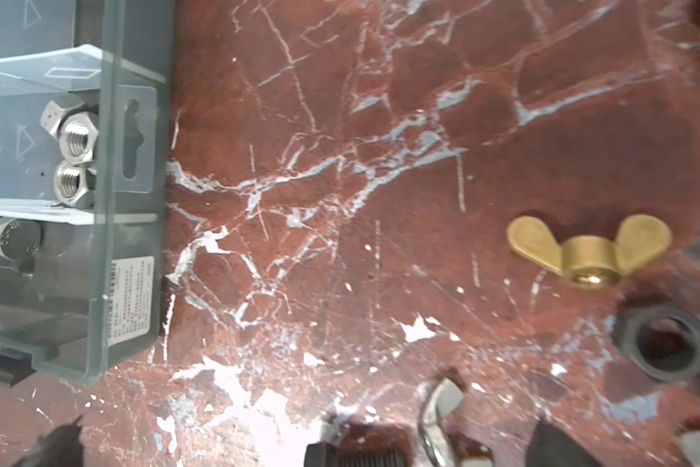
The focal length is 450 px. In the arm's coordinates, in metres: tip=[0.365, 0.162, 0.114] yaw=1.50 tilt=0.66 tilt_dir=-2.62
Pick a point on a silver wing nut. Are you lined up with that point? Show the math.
Silver wing nut: pixel (445, 441)
Going straight down, the gripper lands at: (394, 333)
Offset right in the picture ~ 0.021 m
Offset up in the picture ~ -0.032 m
Picture right, in the arm's axes = (cos(yaw), sin(yaw)) = (cos(1.50), sin(1.50)) = (0.071, 0.997)
Picture up, in the arm's axes = (-sin(yaw), cos(yaw)) = (-0.997, 0.071)
Move = offset right * picture right + offset up * picture up = 0.021 * (0.071, 0.997) + (-0.032) * (-0.997, 0.071) = (0.033, 0.019) m
New position = tip + move = (0.365, 0.162) + (0.033, 0.019) = (0.398, 0.181) m
Distance to move = sqrt(0.033**2 + 0.019**2) = 0.038 m
Lined up (within 0.02 m)? 0.038 >= 0.02, so no
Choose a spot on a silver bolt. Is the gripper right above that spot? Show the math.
Silver bolt: pixel (4, 235)
Going straight down, the gripper lands at: (394, 333)
Offset right in the picture ~ -0.208 m
Offset up in the picture ~ 0.039 m
Picture right, in the arm's axes = (cos(yaw), sin(yaw)) = (cos(1.50), sin(1.50)) = (0.071, 0.997)
Picture up, in the arm's axes = (-sin(yaw), cos(yaw)) = (-0.997, 0.071)
Move = offset right * picture right + offset up * picture up = -0.208 * (0.071, 0.997) + 0.039 * (-0.997, 0.071) = (-0.054, -0.205) m
New position = tip + move = (0.365, 0.162) + (-0.054, -0.205) = (0.311, -0.043) m
Distance to move = sqrt((-0.054)**2 + (-0.205)**2) = 0.212 m
Lined up (within 0.02 m)? 0.212 >= 0.02, so no
